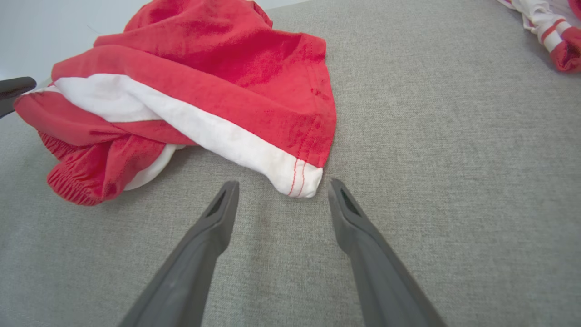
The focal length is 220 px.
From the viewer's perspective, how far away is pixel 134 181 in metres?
0.15

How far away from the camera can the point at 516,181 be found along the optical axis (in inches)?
4.37

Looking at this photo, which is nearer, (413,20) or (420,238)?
(420,238)

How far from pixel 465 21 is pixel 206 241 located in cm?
26.8

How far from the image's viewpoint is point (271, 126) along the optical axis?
0.12 m

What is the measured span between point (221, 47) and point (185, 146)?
80 mm

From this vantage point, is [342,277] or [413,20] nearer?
[342,277]

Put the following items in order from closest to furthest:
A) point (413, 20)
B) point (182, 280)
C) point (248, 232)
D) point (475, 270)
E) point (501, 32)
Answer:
point (182, 280) → point (475, 270) → point (248, 232) → point (501, 32) → point (413, 20)

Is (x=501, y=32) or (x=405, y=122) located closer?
(x=405, y=122)

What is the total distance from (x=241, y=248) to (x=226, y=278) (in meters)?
0.02

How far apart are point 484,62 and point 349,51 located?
0.10 metres

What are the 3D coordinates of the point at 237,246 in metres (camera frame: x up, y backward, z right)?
(-0.040, -0.131, -0.032)

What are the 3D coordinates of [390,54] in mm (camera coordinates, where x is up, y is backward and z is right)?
(104, -180, 83)

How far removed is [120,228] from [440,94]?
0.810 feet

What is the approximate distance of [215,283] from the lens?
0.409 ft

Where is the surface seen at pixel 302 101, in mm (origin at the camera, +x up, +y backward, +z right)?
(54, -151, 8)

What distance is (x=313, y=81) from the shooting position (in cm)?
16.5

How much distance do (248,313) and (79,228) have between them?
6.30 inches

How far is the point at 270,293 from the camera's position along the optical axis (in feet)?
0.38

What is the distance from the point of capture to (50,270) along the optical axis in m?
0.16

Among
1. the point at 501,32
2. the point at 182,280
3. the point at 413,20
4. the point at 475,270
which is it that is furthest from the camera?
the point at 413,20

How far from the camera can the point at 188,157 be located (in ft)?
0.57

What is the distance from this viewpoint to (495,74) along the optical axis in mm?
146
